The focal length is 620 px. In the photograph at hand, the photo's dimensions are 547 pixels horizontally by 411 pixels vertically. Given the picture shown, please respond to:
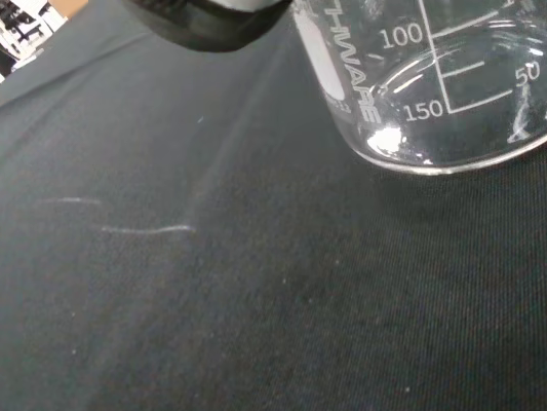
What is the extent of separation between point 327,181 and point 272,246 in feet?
0.084

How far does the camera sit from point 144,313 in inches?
7.10

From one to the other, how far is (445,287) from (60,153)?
283 millimetres

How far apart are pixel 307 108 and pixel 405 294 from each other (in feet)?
0.360

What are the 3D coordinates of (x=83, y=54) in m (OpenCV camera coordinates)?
(-0.167, -0.132, 0.562)

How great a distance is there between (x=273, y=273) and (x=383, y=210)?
32mm

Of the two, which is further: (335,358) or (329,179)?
(329,179)

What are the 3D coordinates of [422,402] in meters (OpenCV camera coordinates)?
(0.026, 0.034, 0.108)

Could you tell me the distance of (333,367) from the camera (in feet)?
0.411

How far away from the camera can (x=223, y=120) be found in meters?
0.260

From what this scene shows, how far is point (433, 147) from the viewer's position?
154 mm

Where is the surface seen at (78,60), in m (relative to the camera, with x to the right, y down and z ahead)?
(-0.170, -0.127, 0.556)

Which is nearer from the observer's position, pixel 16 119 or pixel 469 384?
pixel 469 384

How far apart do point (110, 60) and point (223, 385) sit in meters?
0.391

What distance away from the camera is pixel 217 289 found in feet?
0.555

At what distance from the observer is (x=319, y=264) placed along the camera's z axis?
0.501ft

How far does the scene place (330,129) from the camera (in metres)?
0.201

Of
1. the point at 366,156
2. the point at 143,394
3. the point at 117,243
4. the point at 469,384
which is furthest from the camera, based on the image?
the point at 117,243

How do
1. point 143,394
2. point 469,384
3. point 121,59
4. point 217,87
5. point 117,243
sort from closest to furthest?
1. point 469,384
2. point 143,394
3. point 117,243
4. point 217,87
5. point 121,59

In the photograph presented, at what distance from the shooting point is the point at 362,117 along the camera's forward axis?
16.3 cm

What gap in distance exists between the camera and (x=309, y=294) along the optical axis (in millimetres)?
146

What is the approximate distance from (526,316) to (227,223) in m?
0.103

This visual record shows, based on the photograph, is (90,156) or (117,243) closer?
(117,243)
